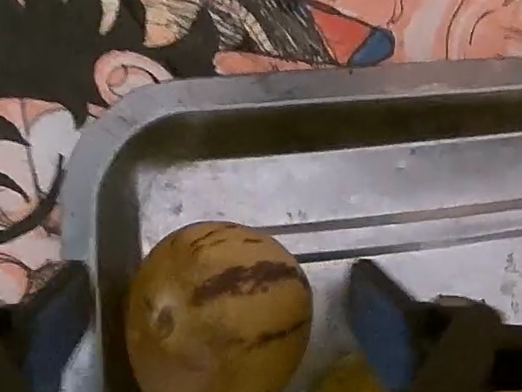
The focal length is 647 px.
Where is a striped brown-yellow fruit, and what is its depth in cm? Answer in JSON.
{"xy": [218, 318], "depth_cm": 13.6}
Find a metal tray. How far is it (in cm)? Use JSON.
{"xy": [387, 80], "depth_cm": 18.8}
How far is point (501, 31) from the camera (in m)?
0.199
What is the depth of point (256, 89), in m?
0.189
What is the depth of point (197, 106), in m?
0.187
